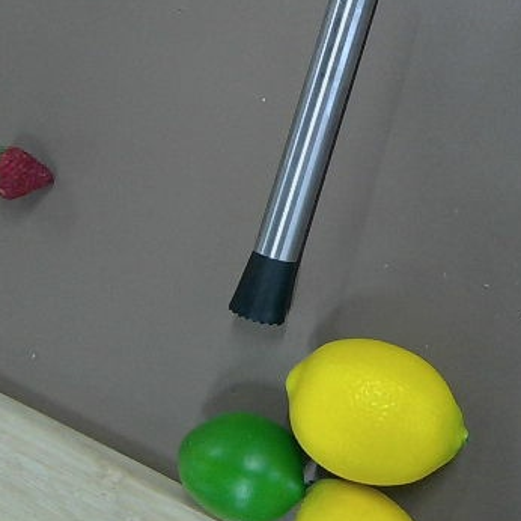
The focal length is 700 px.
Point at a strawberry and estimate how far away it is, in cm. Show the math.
Position in the image: (15, 175)
Edge pixels: (7, 198), (29, 153)
Apparent span = √((29 − 7)² + (198 − 153)²) = 50 px
True span ≈ 3.0 cm
Distance from the camera = focal length × true span ÷ apparent span = 700 × 3.0 ÷ 50 = 42.0 cm
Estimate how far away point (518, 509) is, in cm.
36.0
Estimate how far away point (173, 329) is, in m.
0.41
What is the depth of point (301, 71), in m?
0.40
